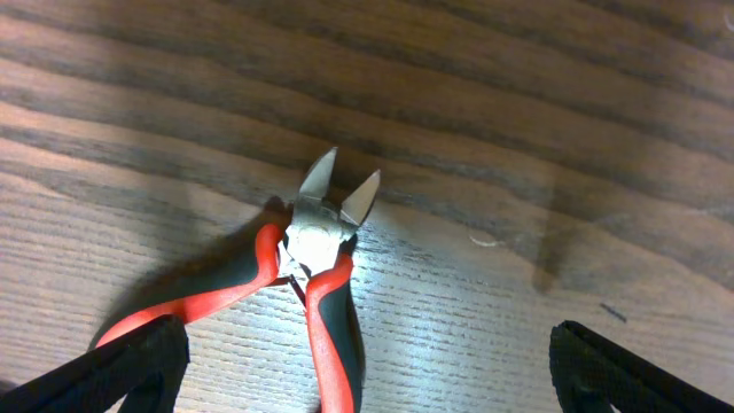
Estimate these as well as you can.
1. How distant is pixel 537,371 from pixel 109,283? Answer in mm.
around 134 mm
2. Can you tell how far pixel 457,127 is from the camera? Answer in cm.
around 8.8 cm
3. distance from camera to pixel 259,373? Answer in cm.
around 12.1 cm
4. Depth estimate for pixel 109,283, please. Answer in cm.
around 10.8 cm
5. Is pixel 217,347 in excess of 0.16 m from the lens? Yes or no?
no
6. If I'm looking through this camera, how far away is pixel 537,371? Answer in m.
around 0.118 m
